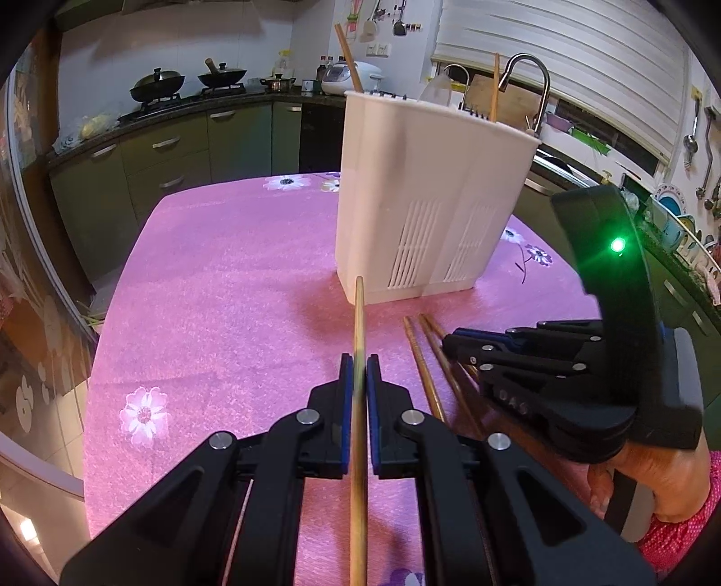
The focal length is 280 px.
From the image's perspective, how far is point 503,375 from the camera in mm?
124

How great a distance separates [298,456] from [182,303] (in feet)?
0.648

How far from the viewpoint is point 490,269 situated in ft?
0.974

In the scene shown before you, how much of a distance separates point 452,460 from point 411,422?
0.019 metres

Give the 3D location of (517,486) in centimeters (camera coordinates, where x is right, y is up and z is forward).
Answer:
(3.9, -4.7, 4.8)

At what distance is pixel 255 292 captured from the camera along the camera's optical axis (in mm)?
226

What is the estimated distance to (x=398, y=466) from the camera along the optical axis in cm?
6.7

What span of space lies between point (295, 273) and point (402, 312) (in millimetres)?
103

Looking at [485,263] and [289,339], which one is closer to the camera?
[289,339]

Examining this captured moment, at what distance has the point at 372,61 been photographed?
127.2 centimetres

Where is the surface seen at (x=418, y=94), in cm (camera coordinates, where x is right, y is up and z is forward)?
(34.3, 113.8, 124.1)

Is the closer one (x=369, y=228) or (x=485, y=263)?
(x=369, y=228)

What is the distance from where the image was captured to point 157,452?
4.62 inches

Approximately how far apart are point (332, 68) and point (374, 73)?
21.7cm

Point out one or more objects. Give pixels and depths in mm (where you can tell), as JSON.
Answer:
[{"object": "holder", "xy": [428, 188], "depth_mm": 161}, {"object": "pale wooden chopstick", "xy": [358, 324]}, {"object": "pink tablecloth", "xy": [225, 293], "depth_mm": 221}]

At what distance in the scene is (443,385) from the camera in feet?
0.602

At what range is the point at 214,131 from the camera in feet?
3.650

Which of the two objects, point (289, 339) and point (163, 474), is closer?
point (163, 474)
